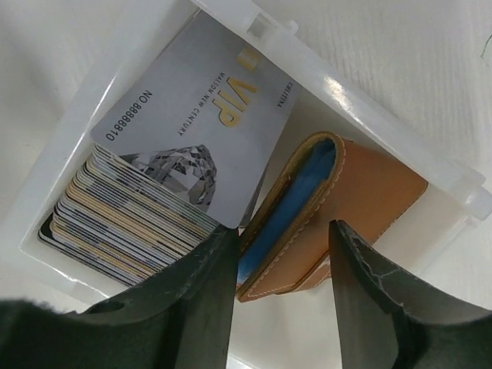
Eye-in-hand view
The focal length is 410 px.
Suppose the picture is rotated 270 degrees counterclockwise. Is the greyish credit card @ (x=153, y=129) then in the top or bottom half? Answer in JSON.
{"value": "top"}

Taking max over x of the image's centre point and the greyish credit card @ (x=153, y=129), which would be picked, the object or the centre? Answer in JSON.
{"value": "the centre"}

